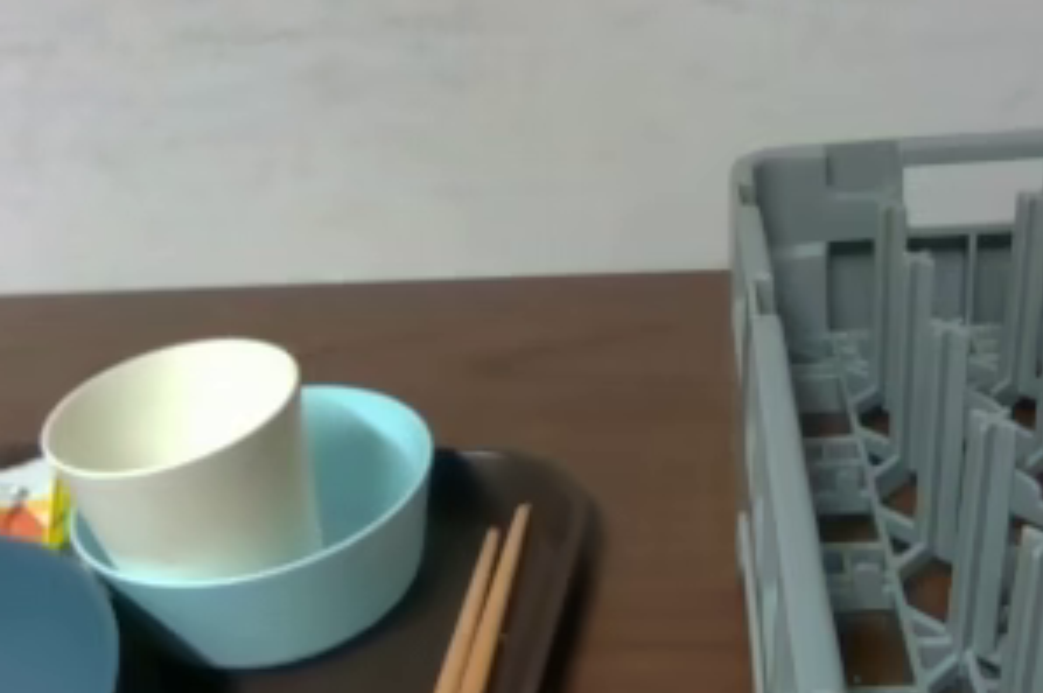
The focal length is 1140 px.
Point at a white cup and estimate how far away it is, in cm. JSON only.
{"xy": [215, 463], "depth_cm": 32.2}
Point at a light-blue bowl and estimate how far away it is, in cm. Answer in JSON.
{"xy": [285, 614], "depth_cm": 34.7}
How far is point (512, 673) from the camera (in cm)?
35.4
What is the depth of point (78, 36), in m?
0.593
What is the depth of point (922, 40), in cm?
55.1
